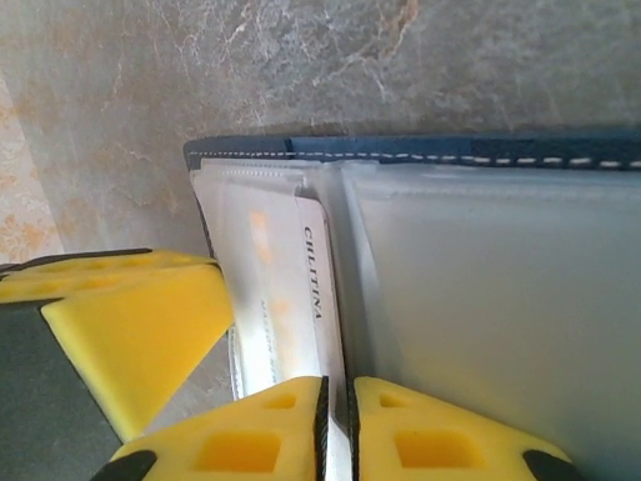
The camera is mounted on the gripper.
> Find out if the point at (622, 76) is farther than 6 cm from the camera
no
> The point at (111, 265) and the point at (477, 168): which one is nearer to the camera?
the point at (477, 168)
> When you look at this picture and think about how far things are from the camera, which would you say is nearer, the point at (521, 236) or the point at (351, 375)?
the point at (521, 236)
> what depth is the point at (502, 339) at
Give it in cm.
6 cm
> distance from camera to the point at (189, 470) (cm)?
6 cm
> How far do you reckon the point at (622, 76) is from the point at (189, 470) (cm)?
7 cm
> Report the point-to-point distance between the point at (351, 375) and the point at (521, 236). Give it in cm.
5 cm
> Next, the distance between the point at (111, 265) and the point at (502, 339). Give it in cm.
11 cm
